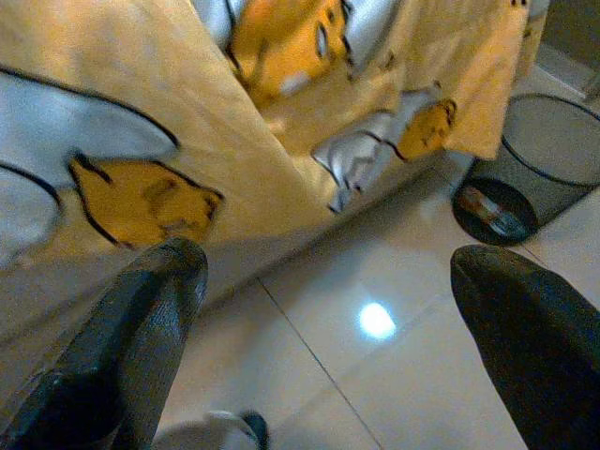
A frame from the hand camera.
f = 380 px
| the surface at column 533, row 377 depth (from camera) (inches) | 3 |
| estimated depth of the surface at column 292, row 295 (inches) | 30 |
| the surface at column 473, row 299 camera range (inches) | 4 |
| the surface at column 451, row 222-the surface at column 466, row 320 closer to camera | surface at column 466, row 320 |
| distance camera to the surface at column 464, row 228 (inches) | 34 |
| Euclidean the surface at column 292, row 295–the surface at column 451, row 222 (inches) | 16 |
| the surface at column 204, row 16 depth value (inches) | 13 |
